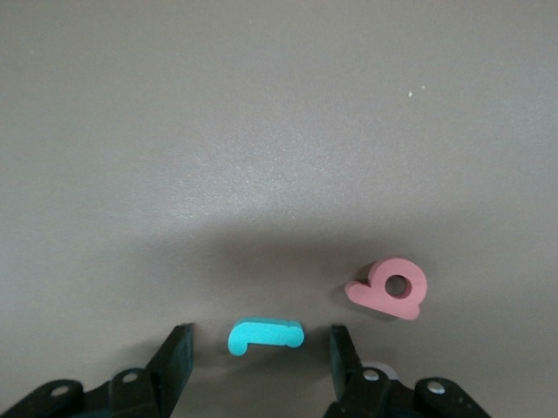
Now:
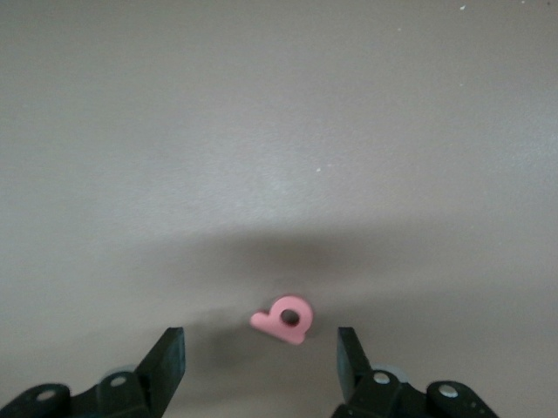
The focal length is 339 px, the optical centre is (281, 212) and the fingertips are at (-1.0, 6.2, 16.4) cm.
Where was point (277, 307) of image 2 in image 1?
[381, 273]
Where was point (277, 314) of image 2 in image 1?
[382, 283]
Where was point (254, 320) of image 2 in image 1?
[352, 292]
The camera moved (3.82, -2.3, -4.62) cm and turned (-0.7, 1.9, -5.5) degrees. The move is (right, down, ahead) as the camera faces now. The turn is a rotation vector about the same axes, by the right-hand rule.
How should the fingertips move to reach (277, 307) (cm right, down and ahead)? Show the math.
Match in image 1: (381, 273)
Lens distortion: small
Without the rotation = (381, 273) rotated by (0.7, -1.9, 5.5) degrees = (363, 277)
Disparity in x = 363 − 277 = 86 px
Pixels from centre = 363 − 281 = 82 px
Depth = (focal length × move right − pixels from centre × move ahead) ÷ disparity = (339 × 3.82 − 82 × (-4.62)) ÷ 86 = (1294.98 − (-378.84)) ÷ 86 = 1673.82 ÷ 86 = 19.5 cm
Right of the camera = (x − centre x) × depth ÷ focal length = (277 − 281) × 19.5 ÷ 339 = -0.2 cm
Down from the camera = (y − centre y) × depth ÷ focal length = (307 − 212) × 19.5 ÷ 339 = 5.5 cm
Offset = (right, down, depth) − fingertips = (-0.2, 5.5, 19.5) − (-1.0, 6.2, 16.4) = (0.8, -0.7, 3.1) cm
Between the fingers? no
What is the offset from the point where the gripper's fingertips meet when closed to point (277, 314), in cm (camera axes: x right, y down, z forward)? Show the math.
Match in image 1: (382, 283)
Lens distortion: small
Without the rotation = (382, 283) rotated by (0.7, -1.9, 5.5) degrees = (363, 287)
Disparity in x = 363 − 277 = 86 px
Pixels from centre = 363 − 281 = 82 px
Depth = (focal length × move right − pixels from centre × move ahead) ÷ disparity = (339 × 3.82 − 82 × (-4.62)) ÷ 86 = (1294.98 − (-378.84)) ÷ 86 = 1673.82 ÷ 86 = 19.5 cm
Right of the camera = (x − centre x) × depth ÷ focal length = (277 − 281) × 19.5 ÷ 339 = -0.2 cm
Down from the camera = (y − centre y) × depth ÷ focal length = (314 − 212) × 19.5 ÷ 339 = 5.9 cm
Offset = (right, down, depth) − fingertips = (-0.2, 5.9, 19.5) − (-1.0, 6.2, 16.4) = (0.8, -0.3, 3.1) cm
Between the fingers? no
